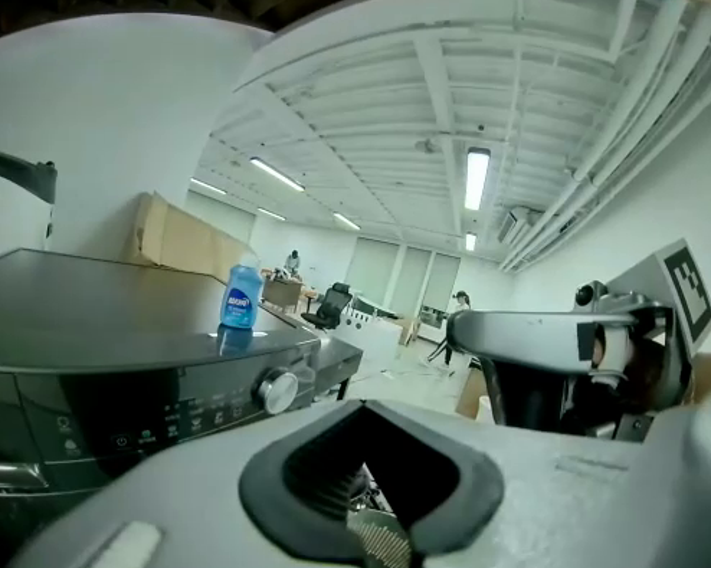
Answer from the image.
[INFO] point [501, 191] depth value: 2.3 m
[INFO] proximity winner point [420, 214] vs point [402, 138]: point [402, 138]
[INFO] point [377, 285] distance from viewpoint: 4.7 m
[INFO] point [438, 204] or point [245, 127] farther away: point [438, 204]
[INFO] Distance (point [269, 121], point [377, 285]): 3.6 m
[INFO] measured distance point [245, 127] to point [438, 204]: 3.1 m
